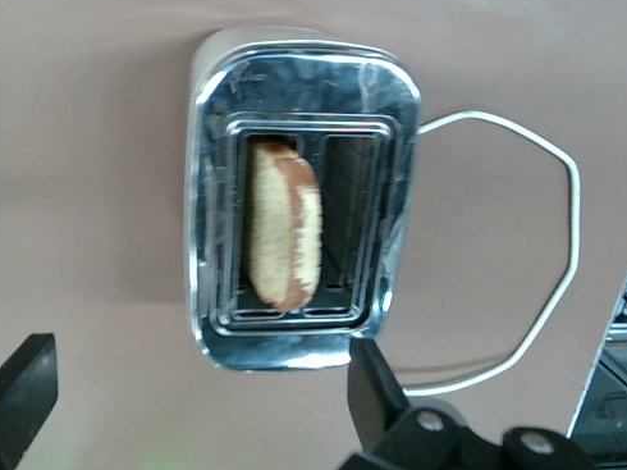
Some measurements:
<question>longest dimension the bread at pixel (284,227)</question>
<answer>11.0 centimetres.</answer>
